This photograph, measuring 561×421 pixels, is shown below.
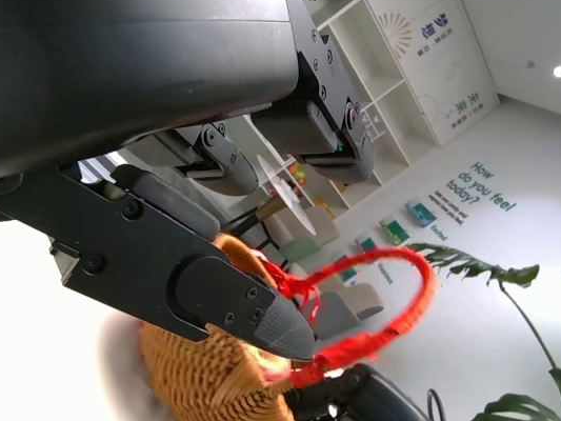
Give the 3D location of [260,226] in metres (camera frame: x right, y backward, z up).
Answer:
(-0.167, -3.553, -0.137)

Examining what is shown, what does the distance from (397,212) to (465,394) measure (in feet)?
5.596

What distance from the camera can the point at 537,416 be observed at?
139.6cm

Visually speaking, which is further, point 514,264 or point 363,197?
point 363,197

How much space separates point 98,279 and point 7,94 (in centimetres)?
4.4

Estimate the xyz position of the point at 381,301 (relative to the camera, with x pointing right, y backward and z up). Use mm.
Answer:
(742, -3046, -668)

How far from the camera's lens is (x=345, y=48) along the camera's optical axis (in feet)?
11.784

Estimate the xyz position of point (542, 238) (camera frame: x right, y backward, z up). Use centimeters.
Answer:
(180.3, -278.9, -19.2)

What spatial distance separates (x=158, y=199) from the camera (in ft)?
0.326

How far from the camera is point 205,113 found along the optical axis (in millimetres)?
76

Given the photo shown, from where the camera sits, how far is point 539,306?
99.01 inches

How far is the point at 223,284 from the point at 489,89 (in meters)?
4.370

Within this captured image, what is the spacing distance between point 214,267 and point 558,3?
3393 millimetres

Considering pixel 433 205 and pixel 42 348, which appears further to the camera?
pixel 433 205

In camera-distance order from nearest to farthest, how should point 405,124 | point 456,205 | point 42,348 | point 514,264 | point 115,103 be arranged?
point 115,103 → point 42,348 → point 514,264 → point 456,205 → point 405,124

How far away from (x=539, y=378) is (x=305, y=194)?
247.9cm

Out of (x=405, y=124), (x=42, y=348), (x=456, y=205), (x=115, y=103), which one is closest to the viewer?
(x=115, y=103)

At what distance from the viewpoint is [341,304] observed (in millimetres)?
2885

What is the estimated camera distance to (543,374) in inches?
88.91

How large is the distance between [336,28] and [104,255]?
3.798 m

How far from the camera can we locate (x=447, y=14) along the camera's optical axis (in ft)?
11.319

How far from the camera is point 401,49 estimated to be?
3518 millimetres
